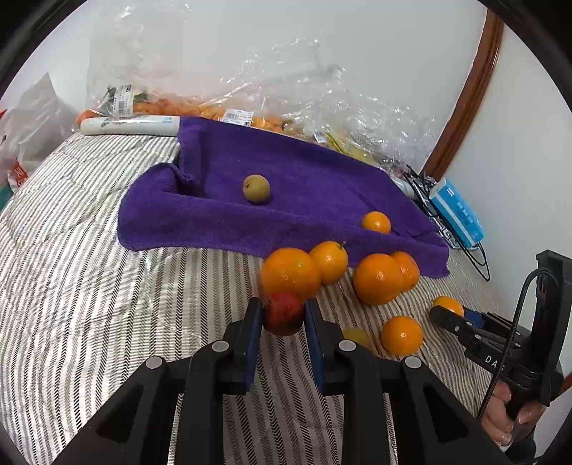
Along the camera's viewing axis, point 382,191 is 34.3 centimetres out.
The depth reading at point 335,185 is 31.0 centimetres.
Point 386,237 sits 19.1 centimetres from the camera.
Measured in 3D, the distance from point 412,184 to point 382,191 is 14.4 centimetres.
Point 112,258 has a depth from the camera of 12.5 centimetres.
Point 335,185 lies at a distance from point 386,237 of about 14.7 centimetres.
